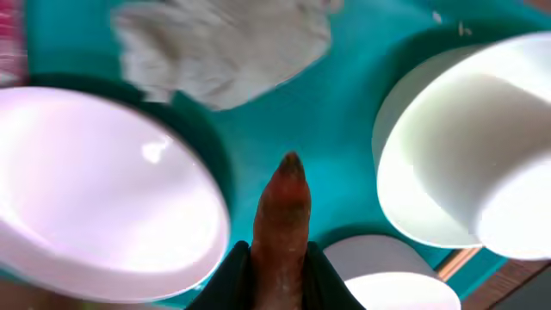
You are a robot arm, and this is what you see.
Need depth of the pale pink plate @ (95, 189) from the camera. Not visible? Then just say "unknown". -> 19.9 centimeters.
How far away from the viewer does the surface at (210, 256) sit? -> 22.6 centimeters.
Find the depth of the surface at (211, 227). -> 21.7 centimeters.
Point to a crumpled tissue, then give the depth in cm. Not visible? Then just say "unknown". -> (225, 43), 14.1 centimeters
